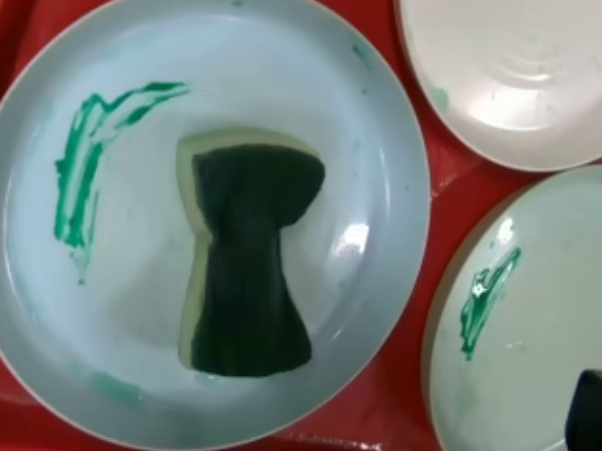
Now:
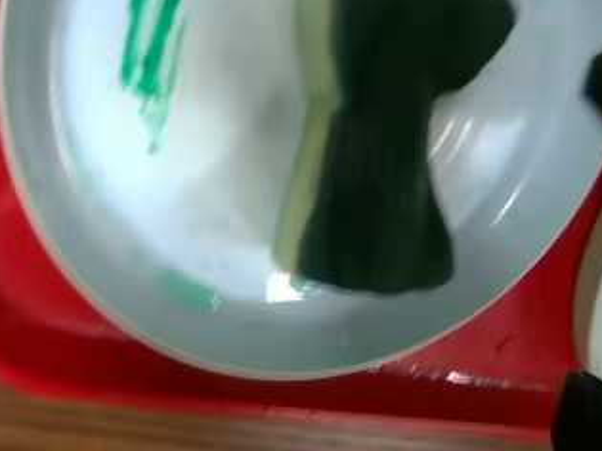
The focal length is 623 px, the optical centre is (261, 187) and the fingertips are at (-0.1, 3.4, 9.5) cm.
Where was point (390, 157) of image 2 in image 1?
[249, 276]
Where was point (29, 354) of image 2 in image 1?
out of view
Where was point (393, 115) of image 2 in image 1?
[248, 246]
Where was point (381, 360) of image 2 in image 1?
[267, 431]
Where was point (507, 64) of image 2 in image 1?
[343, 196]
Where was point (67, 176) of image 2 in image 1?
[18, 308]
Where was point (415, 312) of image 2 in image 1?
[292, 390]
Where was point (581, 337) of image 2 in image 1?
[431, 408]
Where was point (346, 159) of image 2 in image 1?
[219, 280]
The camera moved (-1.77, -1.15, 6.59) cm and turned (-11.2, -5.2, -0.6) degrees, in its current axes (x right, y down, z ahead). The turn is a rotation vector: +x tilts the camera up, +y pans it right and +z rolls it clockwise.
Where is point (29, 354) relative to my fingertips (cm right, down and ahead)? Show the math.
In image 1: out of view, so can't triangulate
Estimated depth ≈ 18.3 cm
Right of the camera = (x − centre x) × depth ÷ focal length = (29 − 261) × 18.3 ÷ 623 = -6.8 cm
Down from the camera = (y − centre y) × depth ÷ focal length = (354 − 187) × 18.3 ÷ 623 = 4.9 cm
Offset = (right, down, depth) − fingertips = (-6.8, 4.9, 18.3) − (-0.1, 3.4, 9.5) = (-6.7, 1.5, 8.8) cm
Would closing now pinch that exact spot? no
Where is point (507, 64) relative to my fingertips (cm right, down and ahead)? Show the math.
In image 1: (343, 196)
Lens distortion: small
With the camera's turn undone = (343, 196) rotated by (11.2, 5.2, 0.6) degrees = (404, 73)
Disparity in x = 404 − 507 = -103 px
Pixels from centre = 404 − 261 = 143 px
Depth = (focal length × move right − pixels from centre × move ahead) ÷ disparity = (623 × (-1.77) − 143 × 6.59) ÷ (-103) = (-1102.71 − 942.37) ÷ (-103) = -2045.08 ÷ (-103) = 19.9 cm
Right of the camera = (x − centre x) × depth ÷ focal length = (507 − 261) × 19.9 ÷ 623 = 7.9 cm
Down from the camera = (y − centre y) × depth ÷ focal length = (64 − 187) × 19.9 ÷ 623 = -3.9 cm
Offset = (right, down, depth) − fingertips = (7.9, -3.9, 19.9) − (-0.1, 3.4, 9.5) = (8.0, -7.3, 10.4) cm
Would closing now pinch that exact spot? no
